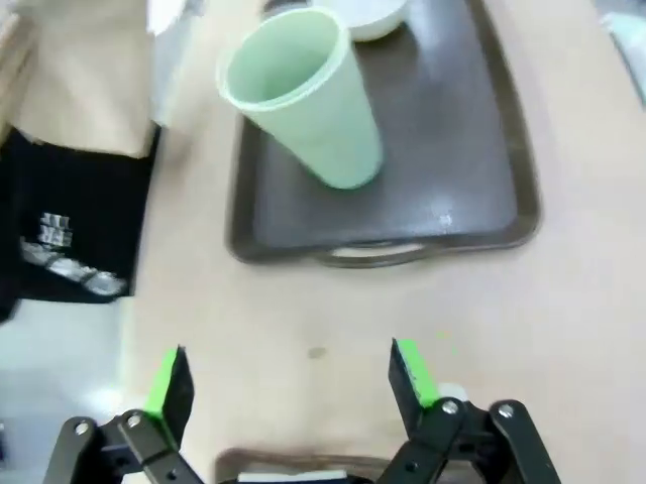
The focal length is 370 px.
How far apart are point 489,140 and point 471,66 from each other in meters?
0.09

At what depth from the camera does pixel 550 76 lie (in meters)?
0.30

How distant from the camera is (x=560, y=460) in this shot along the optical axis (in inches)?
8.85

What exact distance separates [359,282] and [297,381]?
0.11m

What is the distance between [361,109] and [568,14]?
13.43 inches

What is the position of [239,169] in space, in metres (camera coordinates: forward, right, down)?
(0.376, -0.080, -0.084)

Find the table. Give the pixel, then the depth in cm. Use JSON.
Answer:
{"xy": [565, 334], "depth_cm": 25.2}

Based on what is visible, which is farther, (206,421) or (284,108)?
(206,421)

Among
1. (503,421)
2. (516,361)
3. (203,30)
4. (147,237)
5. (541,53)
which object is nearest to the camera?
(503,421)

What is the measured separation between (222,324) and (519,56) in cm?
42.6

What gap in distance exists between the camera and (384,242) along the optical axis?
323mm

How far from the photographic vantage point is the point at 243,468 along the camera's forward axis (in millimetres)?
309

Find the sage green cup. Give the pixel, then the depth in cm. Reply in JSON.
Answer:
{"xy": [304, 96], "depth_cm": 19.6}

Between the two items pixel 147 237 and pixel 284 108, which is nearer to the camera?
pixel 284 108

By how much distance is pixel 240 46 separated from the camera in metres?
0.23

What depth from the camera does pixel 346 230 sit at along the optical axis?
1.108ft

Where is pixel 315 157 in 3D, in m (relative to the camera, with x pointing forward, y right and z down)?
(0.272, 0.000, -0.070)

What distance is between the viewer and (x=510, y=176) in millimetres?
296

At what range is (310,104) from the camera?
0.20m
